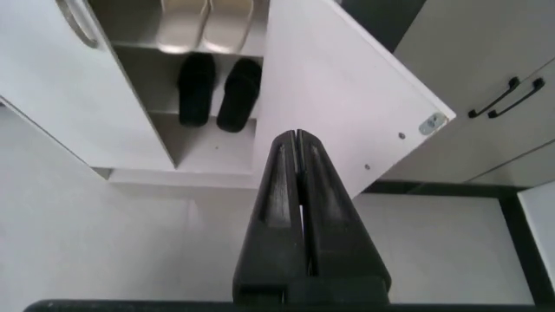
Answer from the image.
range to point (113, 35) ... 53 centimeters
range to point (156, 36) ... 53 centimeters
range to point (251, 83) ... 76 centimeters
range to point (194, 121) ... 72 centimeters
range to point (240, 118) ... 75 centimeters
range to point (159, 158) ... 84 centimeters
